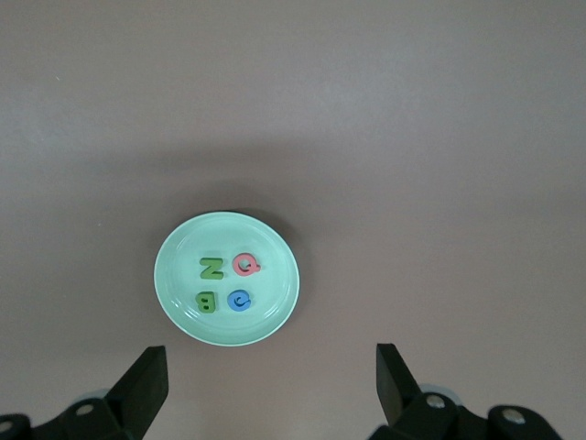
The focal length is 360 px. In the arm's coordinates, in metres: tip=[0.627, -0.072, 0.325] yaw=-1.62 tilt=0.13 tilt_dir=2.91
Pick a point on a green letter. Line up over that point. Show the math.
Green letter: at (214, 263)
Going straight down, the gripper lands at: (290, 207)
Error right in the picture ≈ -0.106 m
Error up in the picture ≈ -0.076 m
Picture right, in the arm's axes = (cos(yaw), sin(yaw)) = (cos(-1.62), sin(-1.62)) = (-0.049, -0.999)
Picture up, in the arm's axes = (-sin(yaw), cos(yaw)) = (0.999, -0.049)
Move = error right × picture right + error up × picture up = -0.106 × (-0.049, -0.999) + (-0.076) × (0.999, -0.049) = (-0.071, 0.110) m
Target = tip + move = (0.627, -0.072) + (-0.071, 0.110) = (0.556, 0.038) m
Distance to move = √((-0.071)² + 0.110²) = 0.131 m
Lined up before the move (within 0.02 m)? 0.131 ≥ 0.02, so no
